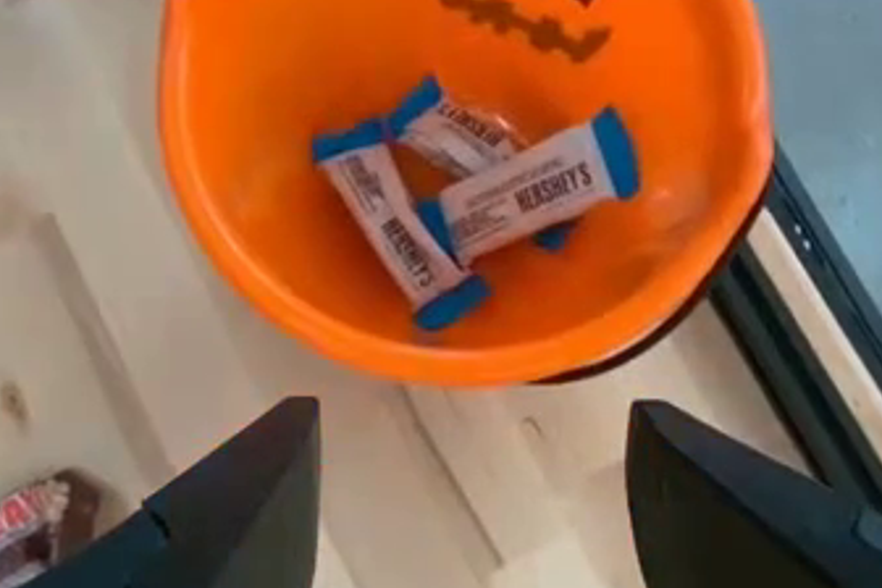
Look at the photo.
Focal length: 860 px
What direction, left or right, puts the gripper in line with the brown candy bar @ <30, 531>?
left
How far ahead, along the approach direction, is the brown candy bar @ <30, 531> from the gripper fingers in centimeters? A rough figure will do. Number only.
18
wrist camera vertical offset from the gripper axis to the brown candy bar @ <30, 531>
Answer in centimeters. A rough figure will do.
down 14
